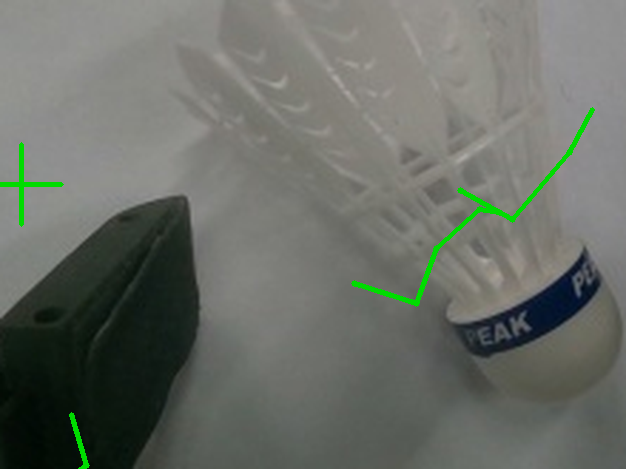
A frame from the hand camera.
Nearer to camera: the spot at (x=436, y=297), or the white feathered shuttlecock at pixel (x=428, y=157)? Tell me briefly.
Going with the white feathered shuttlecock at pixel (x=428, y=157).

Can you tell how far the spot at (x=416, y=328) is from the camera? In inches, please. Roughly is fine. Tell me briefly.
Maybe 4 inches.

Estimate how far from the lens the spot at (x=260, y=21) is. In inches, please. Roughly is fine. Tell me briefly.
Maybe 3 inches.

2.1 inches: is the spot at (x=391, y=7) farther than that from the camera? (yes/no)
Yes

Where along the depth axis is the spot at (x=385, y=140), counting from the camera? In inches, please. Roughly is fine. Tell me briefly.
It's roughly 3 inches from the lens.

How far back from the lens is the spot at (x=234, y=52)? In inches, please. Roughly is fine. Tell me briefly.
3 inches.

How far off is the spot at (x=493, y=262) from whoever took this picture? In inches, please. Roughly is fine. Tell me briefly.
Maybe 4 inches.

